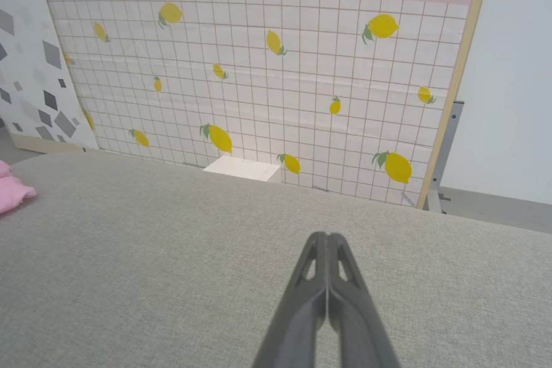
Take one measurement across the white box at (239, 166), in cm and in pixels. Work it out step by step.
True span ≈ 23.1 cm
Edges: (213, 162), (280, 174)
Apparent span = √((280 - 213)² + (174 - 162)²) = 68 px
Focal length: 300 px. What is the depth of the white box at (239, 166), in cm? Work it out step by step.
Distance = focal length · true span / apparent span = 300 · 23.1 / 68 = 101.9 cm
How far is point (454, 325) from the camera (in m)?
0.26
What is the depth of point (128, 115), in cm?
106.9
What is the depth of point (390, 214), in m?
0.41
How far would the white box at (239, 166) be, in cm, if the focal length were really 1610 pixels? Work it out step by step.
Distance = focal length · true span / apparent span = 1610 · 23.1 / 68 = 546.9 cm
